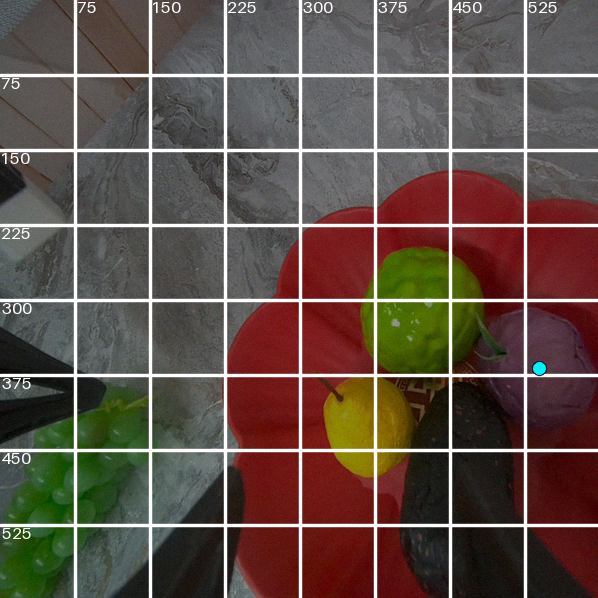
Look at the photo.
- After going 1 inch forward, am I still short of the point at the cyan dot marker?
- yes
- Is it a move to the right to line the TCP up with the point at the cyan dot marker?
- yes
